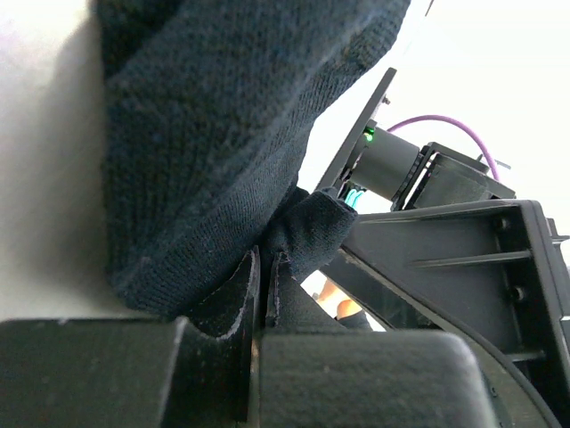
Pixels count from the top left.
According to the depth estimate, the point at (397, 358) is 0.03 m from the camera.
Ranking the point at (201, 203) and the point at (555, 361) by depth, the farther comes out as the point at (555, 361).
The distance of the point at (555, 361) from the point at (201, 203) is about 0.14 m.
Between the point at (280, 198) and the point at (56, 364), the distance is 0.12 m.
